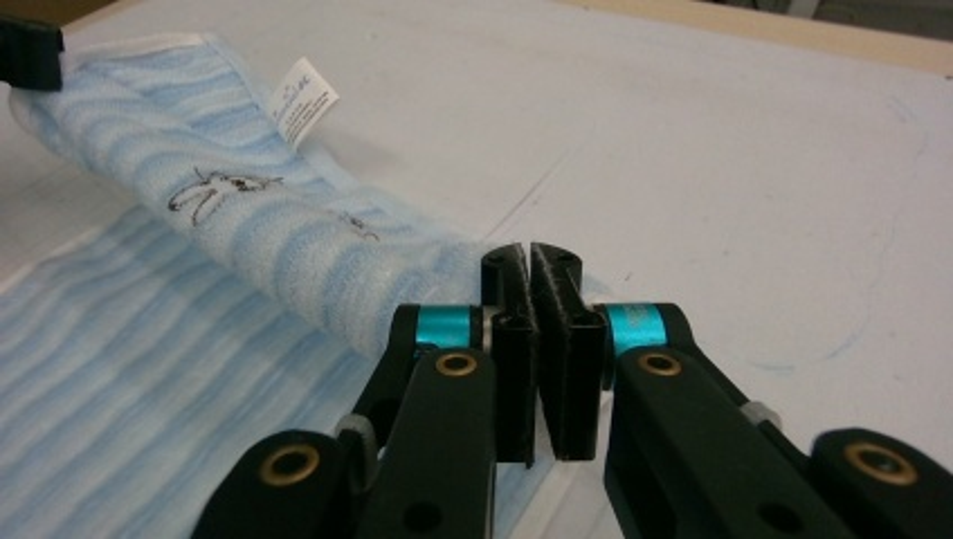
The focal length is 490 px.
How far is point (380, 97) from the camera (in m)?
0.293
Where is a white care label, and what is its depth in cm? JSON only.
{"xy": [302, 99], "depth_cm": 22.8}
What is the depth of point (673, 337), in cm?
7.9
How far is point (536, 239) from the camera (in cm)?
20.8
